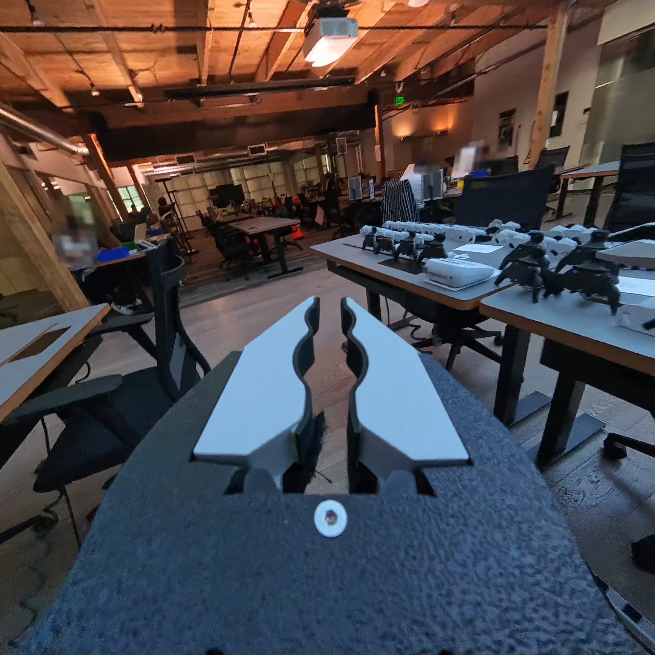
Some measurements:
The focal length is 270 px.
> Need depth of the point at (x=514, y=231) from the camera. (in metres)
I'd say 1.069 metres.
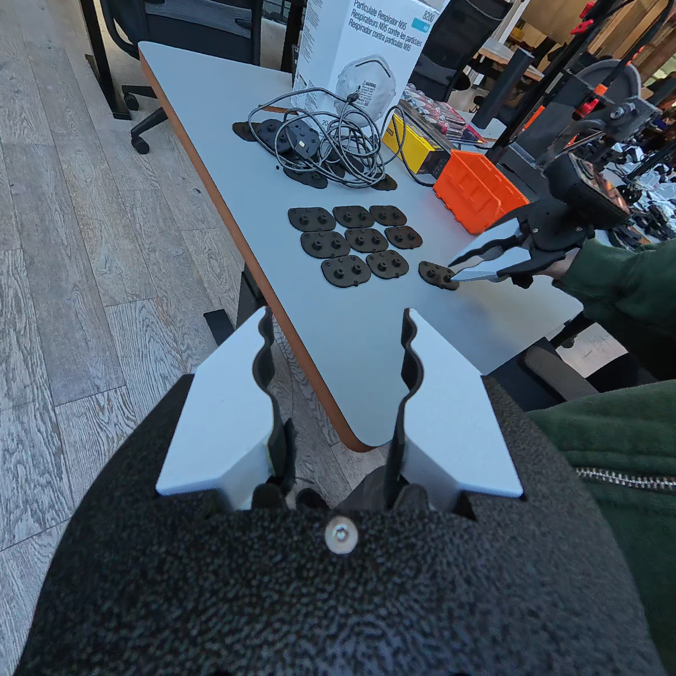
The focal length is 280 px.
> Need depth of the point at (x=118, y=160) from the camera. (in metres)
I'd say 1.319 metres.
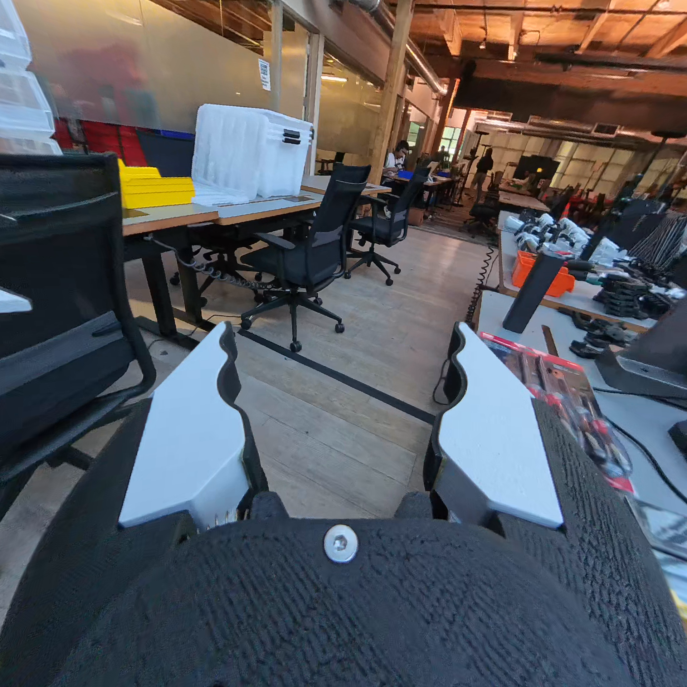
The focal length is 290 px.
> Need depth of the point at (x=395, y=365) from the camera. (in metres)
I'd say 1.777 metres.
